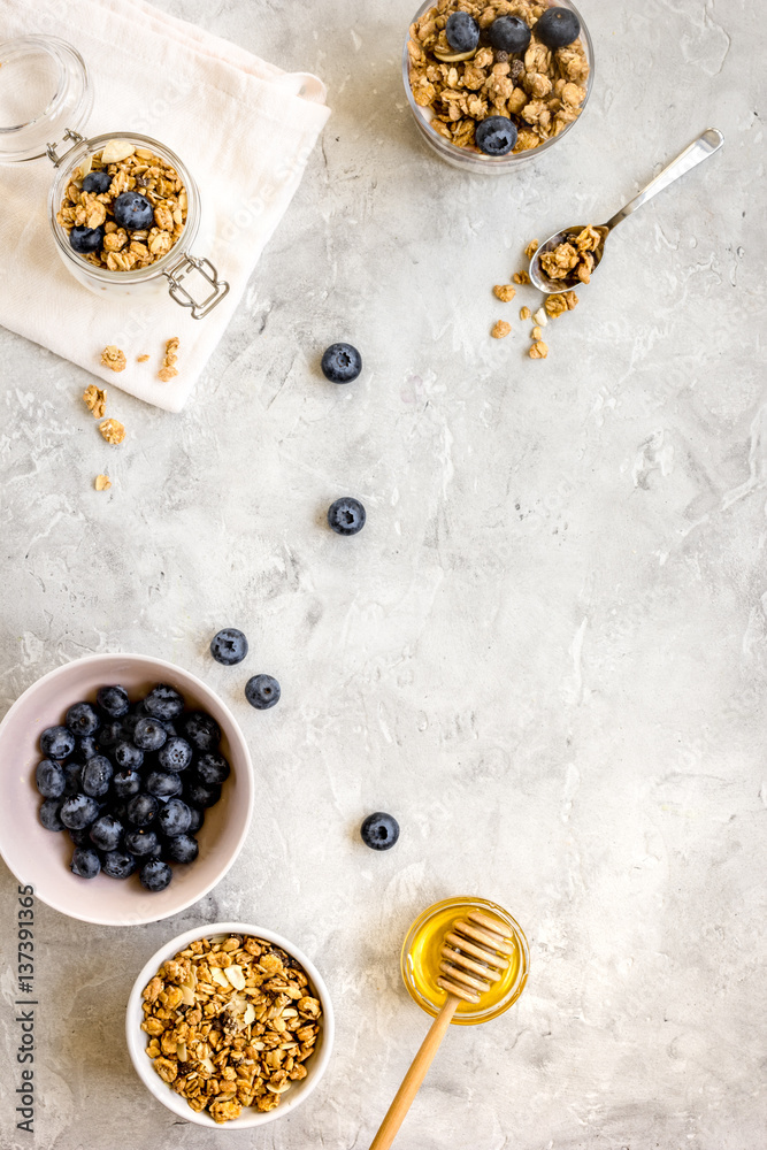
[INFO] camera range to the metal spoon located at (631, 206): 0.480m
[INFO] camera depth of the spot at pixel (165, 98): 0.478m
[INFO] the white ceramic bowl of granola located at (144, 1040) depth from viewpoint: 0.448m
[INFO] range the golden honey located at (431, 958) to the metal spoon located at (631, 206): 0.359m
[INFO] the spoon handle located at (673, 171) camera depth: 0.487m
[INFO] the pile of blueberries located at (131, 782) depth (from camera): 0.439m
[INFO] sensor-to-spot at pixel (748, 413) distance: 0.501m
